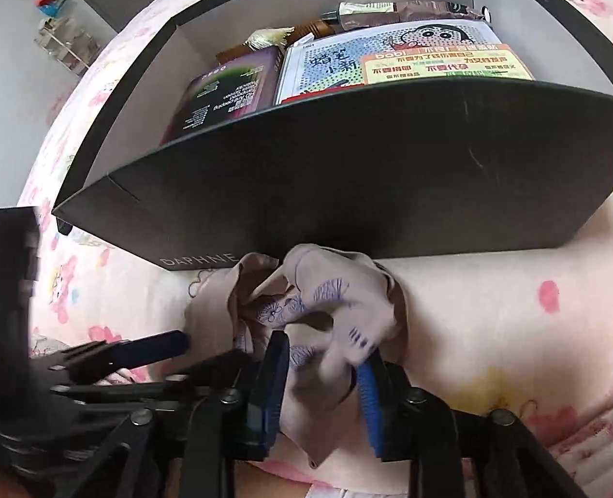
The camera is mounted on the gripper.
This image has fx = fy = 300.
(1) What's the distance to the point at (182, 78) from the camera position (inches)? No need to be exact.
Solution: 11 inches
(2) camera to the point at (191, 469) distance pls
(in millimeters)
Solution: 49 millimeters
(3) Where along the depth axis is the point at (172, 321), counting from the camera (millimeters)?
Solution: 212 millimeters
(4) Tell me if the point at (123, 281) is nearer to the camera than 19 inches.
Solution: yep
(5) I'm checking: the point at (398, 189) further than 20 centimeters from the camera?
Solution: nope
